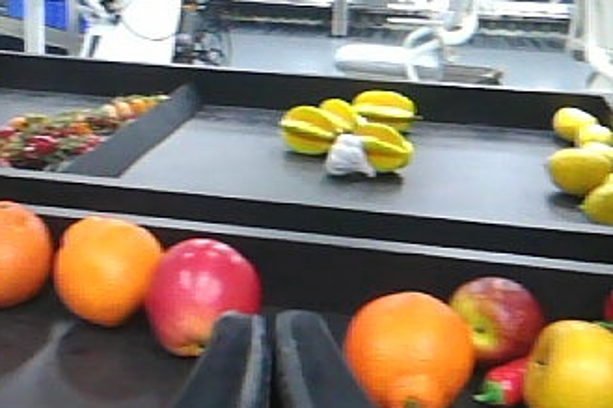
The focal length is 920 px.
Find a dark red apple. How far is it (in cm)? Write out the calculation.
Position in the image: (502, 312)
Edges: (482, 276), (519, 356)
Size in the image = √((519 − 482)² + (356 − 276)²) = 88 px
True size ≈ 6.9 cm
Depth = focal length × true size ÷ size in the image = 920 × 6.9 ÷ 88 = 72.1 cm
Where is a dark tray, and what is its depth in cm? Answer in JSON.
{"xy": [207, 157], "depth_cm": 136.0}
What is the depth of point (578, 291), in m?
0.812
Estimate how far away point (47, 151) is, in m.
1.302
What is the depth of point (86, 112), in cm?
149.1
